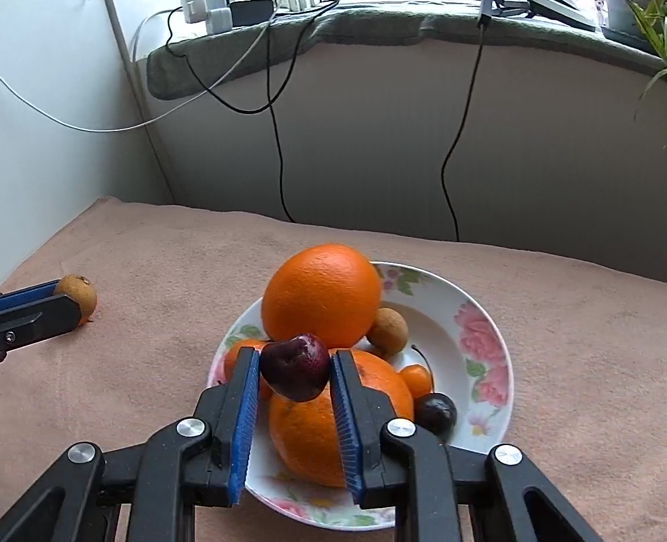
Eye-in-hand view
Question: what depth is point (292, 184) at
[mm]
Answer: Around 496 millimetres.

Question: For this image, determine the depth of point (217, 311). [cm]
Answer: Around 28.2 centimetres.

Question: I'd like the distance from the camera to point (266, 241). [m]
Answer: Around 0.343 metres.

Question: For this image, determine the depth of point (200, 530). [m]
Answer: Around 0.152 metres.

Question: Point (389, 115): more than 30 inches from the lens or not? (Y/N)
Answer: N.

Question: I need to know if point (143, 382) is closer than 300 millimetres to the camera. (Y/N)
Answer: Y.

